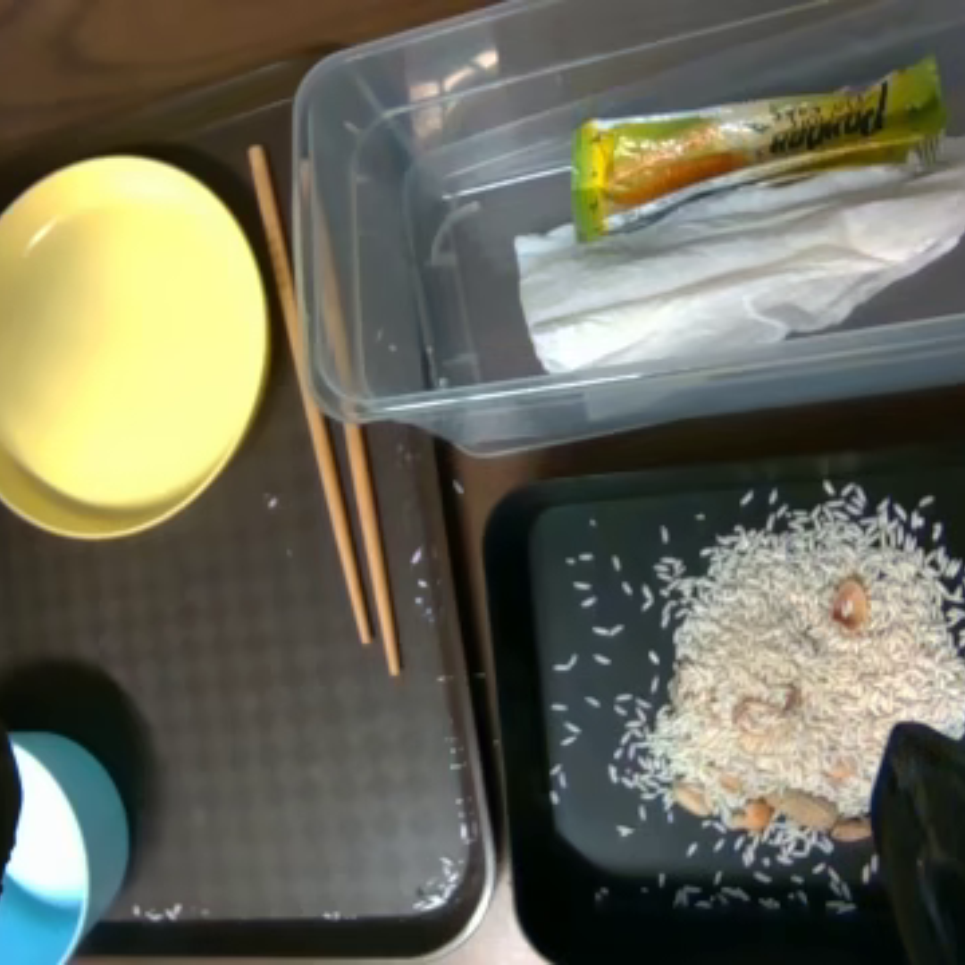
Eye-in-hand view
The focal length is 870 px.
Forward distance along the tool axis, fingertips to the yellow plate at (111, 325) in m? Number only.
0.359
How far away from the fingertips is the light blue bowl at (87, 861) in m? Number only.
0.342
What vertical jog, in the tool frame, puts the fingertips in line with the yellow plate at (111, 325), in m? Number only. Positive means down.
0.041
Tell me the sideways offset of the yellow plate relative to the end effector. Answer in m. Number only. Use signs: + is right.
-0.166
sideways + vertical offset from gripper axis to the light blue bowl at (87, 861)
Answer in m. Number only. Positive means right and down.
[-0.151, 0.234]
